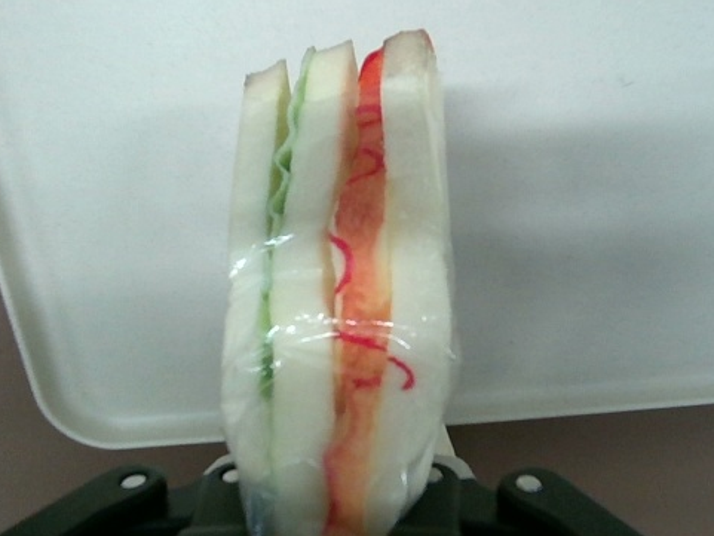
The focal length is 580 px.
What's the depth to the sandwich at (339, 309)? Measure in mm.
110
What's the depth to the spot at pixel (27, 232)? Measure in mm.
269
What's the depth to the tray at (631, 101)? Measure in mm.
239
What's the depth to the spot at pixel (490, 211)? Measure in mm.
258
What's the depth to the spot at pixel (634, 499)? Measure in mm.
314
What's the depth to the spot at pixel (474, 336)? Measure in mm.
280
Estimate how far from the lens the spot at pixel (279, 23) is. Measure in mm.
233
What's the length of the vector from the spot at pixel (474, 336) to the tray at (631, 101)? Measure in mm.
129
